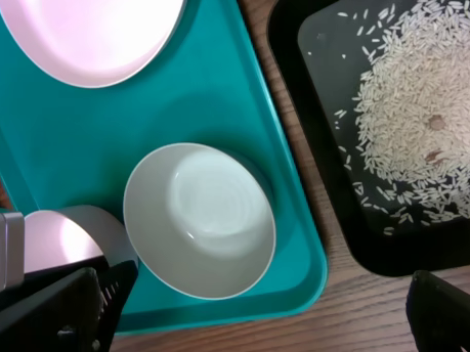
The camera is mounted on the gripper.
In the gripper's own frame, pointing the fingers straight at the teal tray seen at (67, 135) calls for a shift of 18.0cm to the left and 3.4cm down.
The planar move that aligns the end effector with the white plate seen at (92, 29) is 13.4cm to the left and 6.1cm up.
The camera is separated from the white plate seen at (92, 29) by 27.4cm.
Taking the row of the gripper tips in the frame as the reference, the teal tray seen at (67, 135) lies above it.
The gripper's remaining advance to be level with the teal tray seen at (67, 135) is 22.9cm.
